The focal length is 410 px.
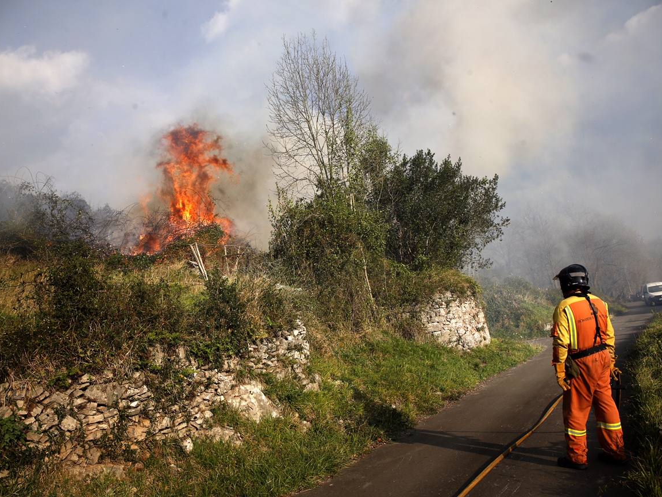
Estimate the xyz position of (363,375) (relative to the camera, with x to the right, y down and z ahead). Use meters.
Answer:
(0.78, 3.05, 9.92)

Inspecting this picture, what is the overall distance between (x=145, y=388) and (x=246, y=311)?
93.7 inches

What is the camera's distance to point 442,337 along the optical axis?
14989 mm

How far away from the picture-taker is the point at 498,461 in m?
5.34

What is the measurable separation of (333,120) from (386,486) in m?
14.7

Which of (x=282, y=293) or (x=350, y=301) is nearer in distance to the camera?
(x=282, y=293)

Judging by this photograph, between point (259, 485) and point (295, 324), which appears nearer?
point (259, 485)

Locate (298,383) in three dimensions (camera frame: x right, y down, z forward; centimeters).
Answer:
(-63, 263, 804)

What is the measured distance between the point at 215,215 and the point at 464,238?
1202 centimetres

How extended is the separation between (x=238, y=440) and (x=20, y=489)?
266 cm

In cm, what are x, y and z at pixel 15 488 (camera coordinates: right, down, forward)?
(-341, 259, 446)

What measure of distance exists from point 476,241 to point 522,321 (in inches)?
507

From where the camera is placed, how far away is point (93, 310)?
232 inches

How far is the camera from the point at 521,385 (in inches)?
417

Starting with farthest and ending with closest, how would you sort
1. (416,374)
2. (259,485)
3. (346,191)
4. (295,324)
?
(346,191)
(416,374)
(295,324)
(259,485)

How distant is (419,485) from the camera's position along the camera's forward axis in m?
5.02

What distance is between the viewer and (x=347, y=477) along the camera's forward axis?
5640mm

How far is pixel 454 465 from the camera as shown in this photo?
5.49 metres

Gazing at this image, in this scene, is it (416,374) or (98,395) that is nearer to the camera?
(98,395)

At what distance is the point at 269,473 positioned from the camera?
5.38 metres

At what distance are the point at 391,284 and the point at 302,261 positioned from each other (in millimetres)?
4311

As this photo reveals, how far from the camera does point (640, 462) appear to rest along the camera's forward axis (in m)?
4.52

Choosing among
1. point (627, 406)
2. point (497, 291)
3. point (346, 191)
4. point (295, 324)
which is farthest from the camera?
point (497, 291)
